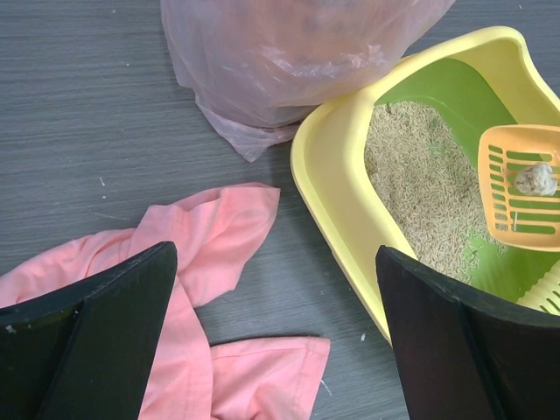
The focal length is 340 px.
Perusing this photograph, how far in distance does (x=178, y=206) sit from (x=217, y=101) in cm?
11.9

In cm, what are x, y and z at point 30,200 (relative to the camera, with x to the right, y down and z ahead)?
(-26.3, -1.1, 35.7)

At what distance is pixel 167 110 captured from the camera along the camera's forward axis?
15.85 inches

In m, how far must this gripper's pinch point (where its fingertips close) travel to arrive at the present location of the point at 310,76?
0.18

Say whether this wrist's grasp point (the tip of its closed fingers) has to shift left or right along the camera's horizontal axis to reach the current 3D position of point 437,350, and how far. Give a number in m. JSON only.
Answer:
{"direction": "right", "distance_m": 0.045}

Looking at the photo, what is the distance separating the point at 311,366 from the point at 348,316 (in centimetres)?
7.1

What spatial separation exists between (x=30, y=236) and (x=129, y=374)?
0.33 meters

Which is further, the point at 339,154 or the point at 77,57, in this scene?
the point at 77,57

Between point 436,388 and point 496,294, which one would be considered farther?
point 496,294

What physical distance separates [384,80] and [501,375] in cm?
27.4

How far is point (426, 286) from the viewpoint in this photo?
3.90 inches

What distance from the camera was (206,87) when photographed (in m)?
0.33

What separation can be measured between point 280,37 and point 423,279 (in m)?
0.21

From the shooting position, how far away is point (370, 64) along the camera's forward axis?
0.27 m

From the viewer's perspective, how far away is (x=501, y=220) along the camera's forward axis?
0.915 feet

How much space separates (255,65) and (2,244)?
1.019 feet

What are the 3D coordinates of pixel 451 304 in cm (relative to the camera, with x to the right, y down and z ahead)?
(4.3, 2.3, 8.5)

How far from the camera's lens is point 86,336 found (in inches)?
3.14

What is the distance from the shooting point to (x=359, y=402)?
384mm

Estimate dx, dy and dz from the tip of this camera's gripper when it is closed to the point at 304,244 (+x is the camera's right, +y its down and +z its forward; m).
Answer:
(0.031, 0.022, 0.255)

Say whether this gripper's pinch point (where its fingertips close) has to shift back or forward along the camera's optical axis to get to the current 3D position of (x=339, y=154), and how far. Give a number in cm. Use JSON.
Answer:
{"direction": "forward", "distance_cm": 13.1}

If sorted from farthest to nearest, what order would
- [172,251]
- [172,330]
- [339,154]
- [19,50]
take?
[19,50]
[172,330]
[339,154]
[172,251]

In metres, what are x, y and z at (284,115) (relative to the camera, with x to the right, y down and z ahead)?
(0.004, -0.098, 0.353)

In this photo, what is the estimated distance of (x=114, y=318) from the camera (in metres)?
0.09

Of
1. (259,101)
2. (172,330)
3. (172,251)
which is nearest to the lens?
(172,251)

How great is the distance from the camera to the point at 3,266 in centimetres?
34.1
